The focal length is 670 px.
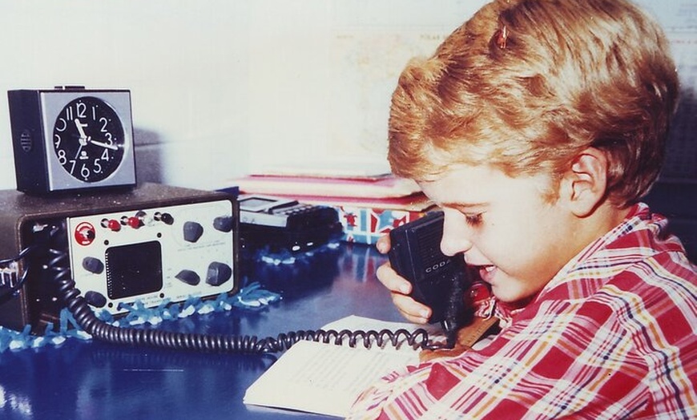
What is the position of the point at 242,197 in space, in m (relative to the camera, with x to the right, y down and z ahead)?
(-0.26, -0.03, 1.64)

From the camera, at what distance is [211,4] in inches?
67.2

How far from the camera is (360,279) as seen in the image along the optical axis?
1.30 m

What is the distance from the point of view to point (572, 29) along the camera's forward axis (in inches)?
28.5

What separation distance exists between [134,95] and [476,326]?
0.93 m

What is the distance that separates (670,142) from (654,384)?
3.81 feet

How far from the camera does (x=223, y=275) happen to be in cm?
112

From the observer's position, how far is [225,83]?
1.79 m

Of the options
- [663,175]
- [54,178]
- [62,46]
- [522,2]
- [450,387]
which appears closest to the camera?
[450,387]

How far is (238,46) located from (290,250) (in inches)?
26.2

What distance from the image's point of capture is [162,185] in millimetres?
1265

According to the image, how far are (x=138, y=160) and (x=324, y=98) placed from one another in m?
0.58

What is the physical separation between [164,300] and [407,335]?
0.39 meters

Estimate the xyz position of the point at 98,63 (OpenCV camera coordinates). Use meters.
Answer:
(-0.52, -0.30, 1.39)

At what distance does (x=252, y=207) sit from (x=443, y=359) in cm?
87

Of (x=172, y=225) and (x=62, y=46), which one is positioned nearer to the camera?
(x=172, y=225)

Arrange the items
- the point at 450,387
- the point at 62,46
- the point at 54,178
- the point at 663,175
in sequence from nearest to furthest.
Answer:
the point at 450,387
the point at 54,178
the point at 62,46
the point at 663,175

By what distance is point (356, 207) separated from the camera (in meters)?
1.56

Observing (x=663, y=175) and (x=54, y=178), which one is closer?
(x=54, y=178)

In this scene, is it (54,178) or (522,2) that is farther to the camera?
(54,178)

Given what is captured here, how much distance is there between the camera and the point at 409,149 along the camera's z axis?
2.78 feet

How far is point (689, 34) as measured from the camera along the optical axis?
1.57 metres

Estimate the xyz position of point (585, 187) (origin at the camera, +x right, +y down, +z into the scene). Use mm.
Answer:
(275, -27, 777)
